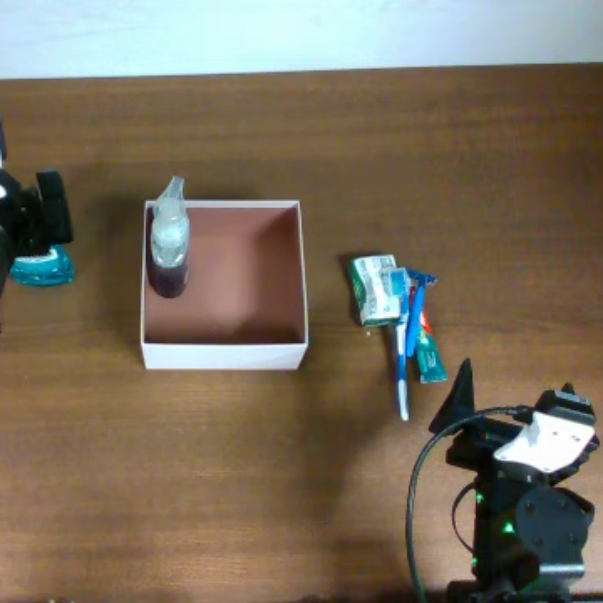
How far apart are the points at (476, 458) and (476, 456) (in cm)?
0.4
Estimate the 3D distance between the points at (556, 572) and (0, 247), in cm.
49.8
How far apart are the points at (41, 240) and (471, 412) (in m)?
0.424
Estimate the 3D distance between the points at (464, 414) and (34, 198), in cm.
43.5
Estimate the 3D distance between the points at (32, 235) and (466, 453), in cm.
45.0
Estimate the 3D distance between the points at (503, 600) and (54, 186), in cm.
53.0
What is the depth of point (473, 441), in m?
0.699
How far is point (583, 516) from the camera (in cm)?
59.5
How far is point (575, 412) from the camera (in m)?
0.730
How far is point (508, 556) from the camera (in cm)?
62.6
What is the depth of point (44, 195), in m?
0.684
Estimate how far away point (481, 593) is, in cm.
64.1
